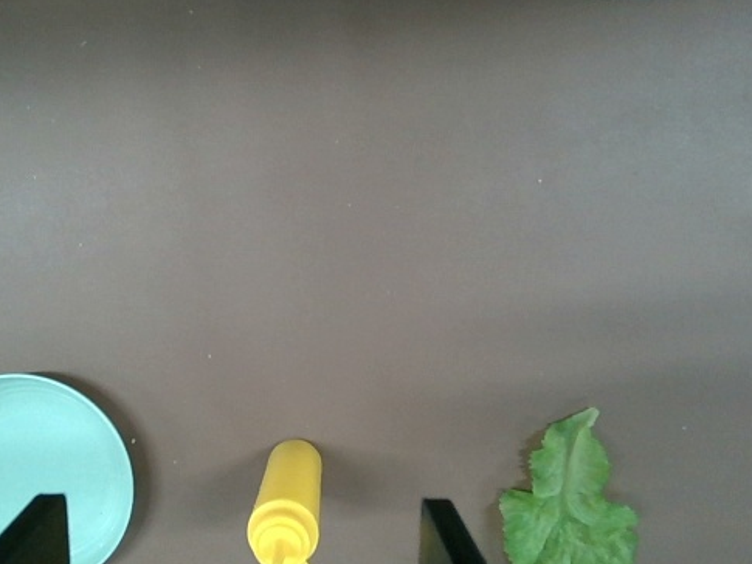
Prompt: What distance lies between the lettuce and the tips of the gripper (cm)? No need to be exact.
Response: Approx. 44 cm.

